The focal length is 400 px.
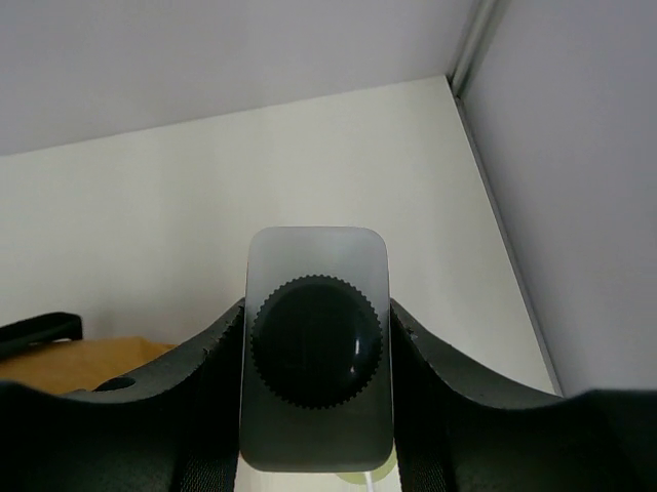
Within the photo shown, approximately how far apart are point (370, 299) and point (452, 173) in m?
0.48

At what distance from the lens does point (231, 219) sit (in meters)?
0.54

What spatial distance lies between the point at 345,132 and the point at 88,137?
0.38 meters

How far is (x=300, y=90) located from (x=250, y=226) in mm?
210

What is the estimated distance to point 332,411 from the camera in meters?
0.12

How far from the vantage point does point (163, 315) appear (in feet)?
1.65

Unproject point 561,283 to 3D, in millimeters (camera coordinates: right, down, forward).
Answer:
(270, 36, 463)

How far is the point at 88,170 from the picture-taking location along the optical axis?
0.56 m

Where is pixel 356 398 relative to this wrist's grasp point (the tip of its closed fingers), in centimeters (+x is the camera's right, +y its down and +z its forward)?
(1.1, 2.2, -3.4)

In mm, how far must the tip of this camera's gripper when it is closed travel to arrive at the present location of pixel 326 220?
394

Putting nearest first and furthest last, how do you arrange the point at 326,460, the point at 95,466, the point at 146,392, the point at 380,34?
the point at 95,466 < the point at 146,392 < the point at 326,460 < the point at 380,34

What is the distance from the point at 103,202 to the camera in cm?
54.9

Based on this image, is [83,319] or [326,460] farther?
[83,319]

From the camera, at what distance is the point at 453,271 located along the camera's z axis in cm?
51.4

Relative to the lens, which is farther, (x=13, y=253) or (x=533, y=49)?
(x=13, y=253)

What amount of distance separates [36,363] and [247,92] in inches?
16.27

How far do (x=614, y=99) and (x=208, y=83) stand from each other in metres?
0.45

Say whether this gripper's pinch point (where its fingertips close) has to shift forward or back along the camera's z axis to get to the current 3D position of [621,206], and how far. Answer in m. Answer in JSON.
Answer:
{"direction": "forward", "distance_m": 0.202}

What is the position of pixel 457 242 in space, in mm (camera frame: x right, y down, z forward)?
(166, -14, 525)

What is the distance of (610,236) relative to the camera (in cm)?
37.1

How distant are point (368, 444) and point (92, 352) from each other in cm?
31.4

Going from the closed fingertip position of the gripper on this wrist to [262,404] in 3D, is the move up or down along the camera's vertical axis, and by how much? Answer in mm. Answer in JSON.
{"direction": "down", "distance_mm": 23}

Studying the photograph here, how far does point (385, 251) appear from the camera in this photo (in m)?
0.13

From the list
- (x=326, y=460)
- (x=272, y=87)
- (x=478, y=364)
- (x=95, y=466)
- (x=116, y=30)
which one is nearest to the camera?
(x=95, y=466)

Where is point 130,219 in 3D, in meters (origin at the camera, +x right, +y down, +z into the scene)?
(-0.279, -0.046, 0.542)

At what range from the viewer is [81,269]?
1.714ft

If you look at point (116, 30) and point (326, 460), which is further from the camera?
point (116, 30)
